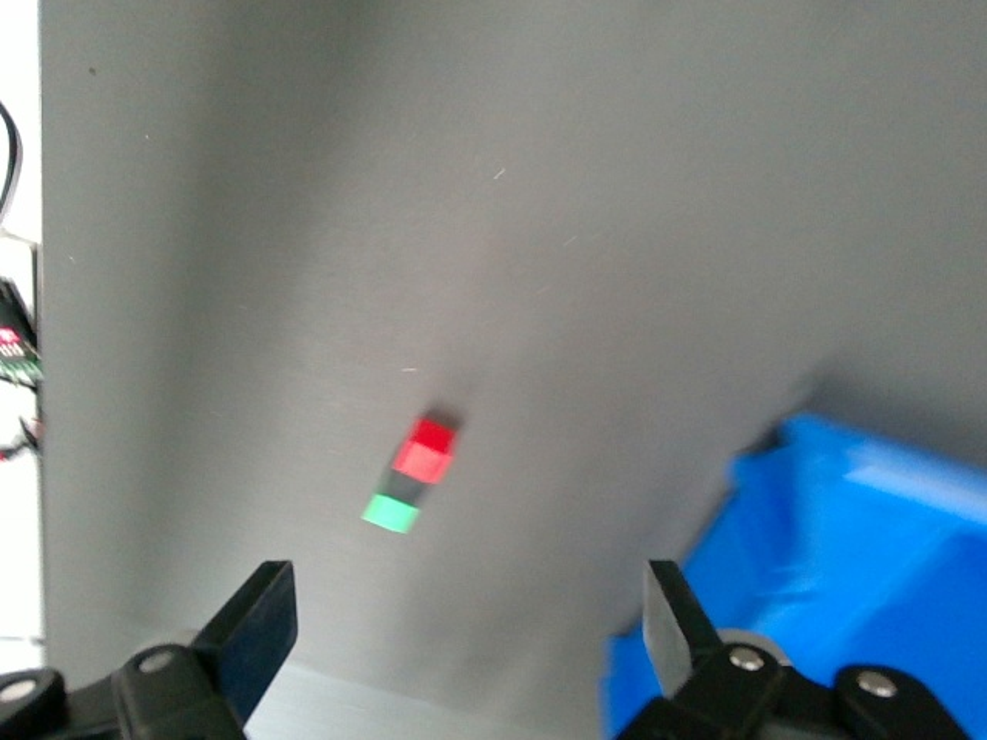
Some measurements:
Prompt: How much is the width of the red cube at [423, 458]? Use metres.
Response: 0.041m

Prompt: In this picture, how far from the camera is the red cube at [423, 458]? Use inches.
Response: 19.7in

